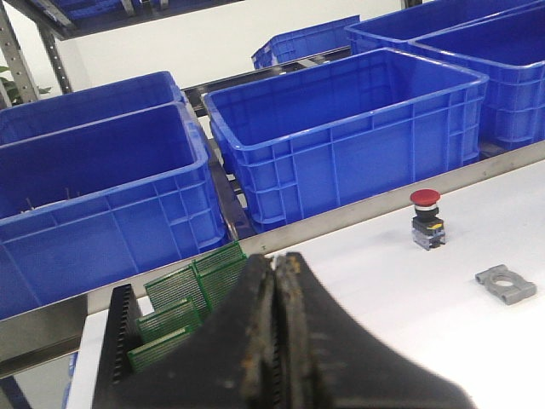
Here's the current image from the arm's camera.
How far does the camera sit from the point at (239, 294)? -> approximately 96 mm
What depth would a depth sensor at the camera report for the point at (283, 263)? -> approximately 114 mm
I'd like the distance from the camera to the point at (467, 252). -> approximately 559 mm
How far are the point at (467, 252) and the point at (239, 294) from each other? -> approximately 537 mm
